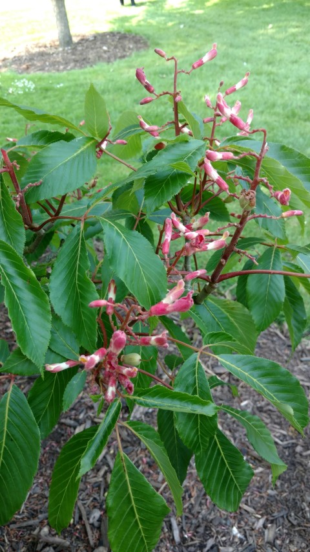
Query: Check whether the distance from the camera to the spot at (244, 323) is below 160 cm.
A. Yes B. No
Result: A
